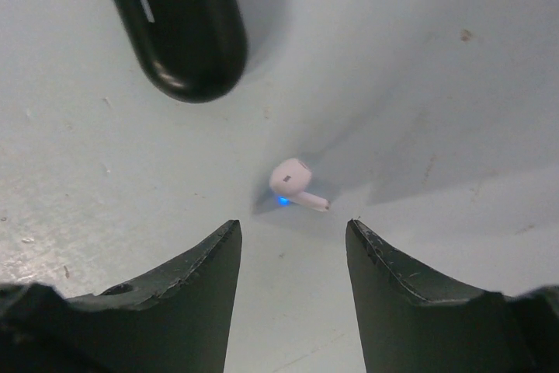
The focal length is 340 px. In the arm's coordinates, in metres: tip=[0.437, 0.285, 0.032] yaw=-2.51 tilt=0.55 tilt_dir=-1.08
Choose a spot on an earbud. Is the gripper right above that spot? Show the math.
Earbud: at (293, 174)
Where the gripper would land: (291, 215)
Offset right in the picture ≈ 0.000 m
Offset up in the picture ≈ 0.022 m
Picture right, in the arm's axes = (cos(yaw), sin(yaw)) = (cos(-2.51), sin(-2.51)) = (-0.807, -0.590)
Picture up, in the arm's axes = (-sin(yaw), cos(yaw)) = (0.590, -0.807)
Move = offset right × picture right + offset up × picture up = 0.000 × (-0.807, -0.590) + 0.022 × (0.590, -0.807) = (0.013, -0.018) m
Target = tip + move = (0.437, 0.285) + (0.013, -0.018) = (0.450, 0.267) m
Length of the move = √(0.013² + (-0.018)²) = 0.022 m
Lined up (within 0.02 m)? 0.022 ≥ 0.02, so no
